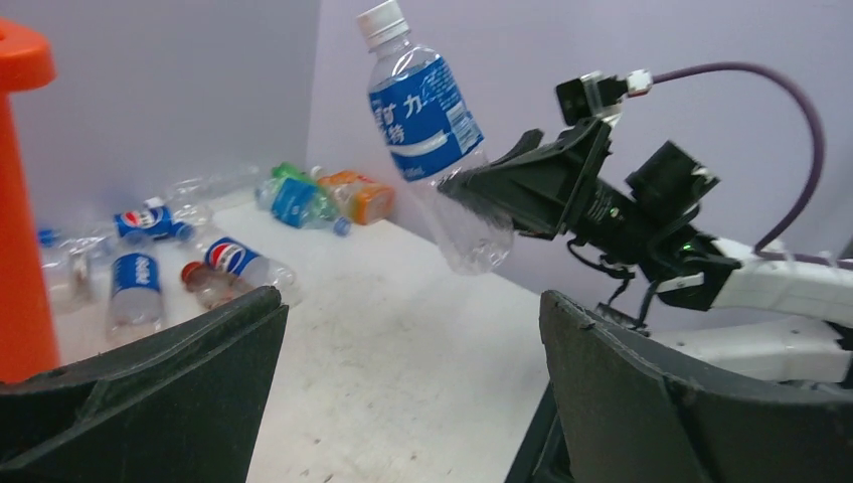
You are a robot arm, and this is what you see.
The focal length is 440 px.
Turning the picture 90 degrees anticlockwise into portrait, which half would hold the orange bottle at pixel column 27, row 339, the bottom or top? bottom
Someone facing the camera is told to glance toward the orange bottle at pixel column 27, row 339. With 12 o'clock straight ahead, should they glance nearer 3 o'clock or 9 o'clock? 3 o'clock
